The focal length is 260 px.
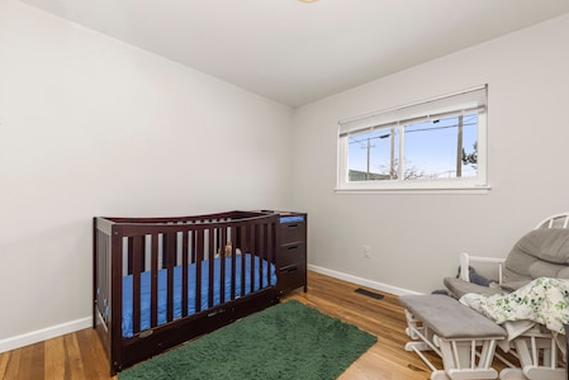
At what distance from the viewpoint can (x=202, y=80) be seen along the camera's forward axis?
265 centimetres

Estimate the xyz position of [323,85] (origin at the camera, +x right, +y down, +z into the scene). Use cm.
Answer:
(43, -115, 294)

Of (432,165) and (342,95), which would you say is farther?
(342,95)

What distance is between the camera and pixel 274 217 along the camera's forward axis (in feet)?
7.59

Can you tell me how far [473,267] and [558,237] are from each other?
62 centimetres

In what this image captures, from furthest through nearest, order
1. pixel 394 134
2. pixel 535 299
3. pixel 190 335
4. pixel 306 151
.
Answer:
1. pixel 306 151
2. pixel 394 134
3. pixel 190 335
4. pixel 535 299

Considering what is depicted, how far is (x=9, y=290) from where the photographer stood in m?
1.58

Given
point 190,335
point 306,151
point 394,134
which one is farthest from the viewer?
point 306,151

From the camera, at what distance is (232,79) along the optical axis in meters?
2.79

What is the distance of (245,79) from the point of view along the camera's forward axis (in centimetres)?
279

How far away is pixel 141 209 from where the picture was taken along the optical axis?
2180 millimetres

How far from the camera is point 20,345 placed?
5.17ft

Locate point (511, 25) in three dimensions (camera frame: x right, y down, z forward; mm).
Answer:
(1636, -1175, 1972)

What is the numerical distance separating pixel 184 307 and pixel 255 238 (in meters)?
0.77

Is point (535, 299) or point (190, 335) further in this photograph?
point (190, 335)

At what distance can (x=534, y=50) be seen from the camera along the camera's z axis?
6.41 feet

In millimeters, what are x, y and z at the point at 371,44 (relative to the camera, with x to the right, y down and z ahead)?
(709, -1175, 2188)

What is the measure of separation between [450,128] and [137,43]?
281 centimetres

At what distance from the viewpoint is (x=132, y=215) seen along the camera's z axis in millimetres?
2117

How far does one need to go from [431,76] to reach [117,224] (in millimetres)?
2777

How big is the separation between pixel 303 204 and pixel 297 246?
99 centimetres

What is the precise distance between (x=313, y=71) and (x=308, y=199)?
1534mm

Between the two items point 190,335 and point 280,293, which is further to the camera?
point 280,293
